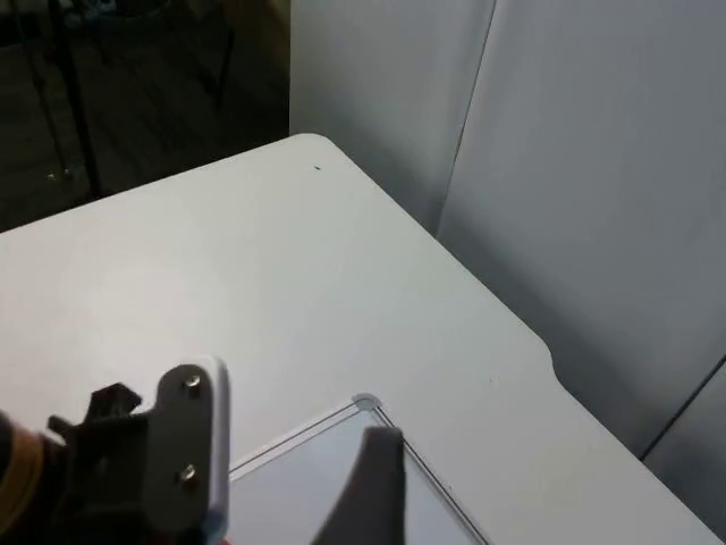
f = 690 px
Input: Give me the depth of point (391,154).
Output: 1020 millimetres
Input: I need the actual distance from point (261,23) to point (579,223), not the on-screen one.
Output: 1369 millimetres
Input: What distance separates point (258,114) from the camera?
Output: 2432 millimetres
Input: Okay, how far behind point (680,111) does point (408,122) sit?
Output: 335 millimetres
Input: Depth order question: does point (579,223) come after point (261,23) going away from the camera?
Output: No
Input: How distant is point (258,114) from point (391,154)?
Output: 1529 millimetres
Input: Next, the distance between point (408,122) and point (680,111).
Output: 405 millimetres
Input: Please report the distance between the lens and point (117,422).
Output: 307 millimetres
